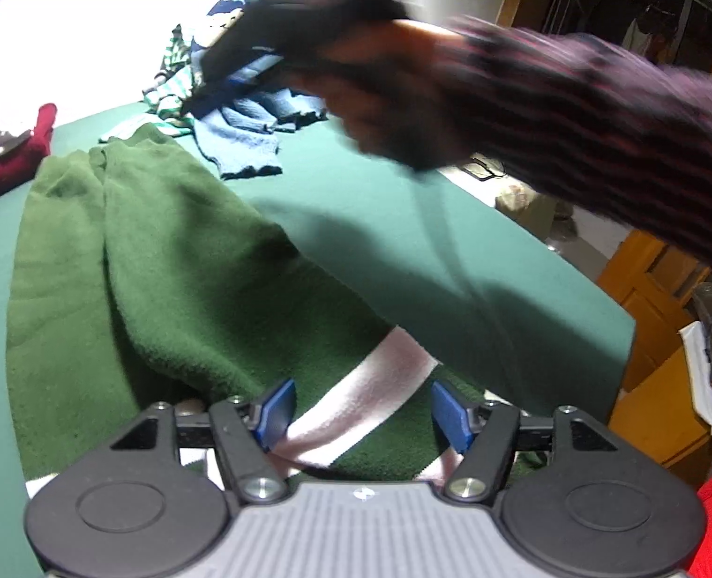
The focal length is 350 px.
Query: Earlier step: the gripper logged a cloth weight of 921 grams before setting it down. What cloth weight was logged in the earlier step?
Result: 921 grams
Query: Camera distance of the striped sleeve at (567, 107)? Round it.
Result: 14 centimeters
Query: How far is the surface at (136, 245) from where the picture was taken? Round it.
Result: 20 centimeters
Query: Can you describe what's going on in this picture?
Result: A green garment or cloth with pale stripes lies on a green table, right in front of a gripper with blue-padded fingers. An arm in a dark patterned sleeve reaches in from the right with a blurry black device in its hand. More clothes are piled at the far end of the table, and some wooden furniture stands off to the right.
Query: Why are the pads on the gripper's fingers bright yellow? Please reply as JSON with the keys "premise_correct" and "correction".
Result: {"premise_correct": false, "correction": "The pads on the gripper's fingers are blue, not yellow."}
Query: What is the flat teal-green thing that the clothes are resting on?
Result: It is a table with a green top.
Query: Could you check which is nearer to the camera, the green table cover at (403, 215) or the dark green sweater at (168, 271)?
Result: The dark green sweater
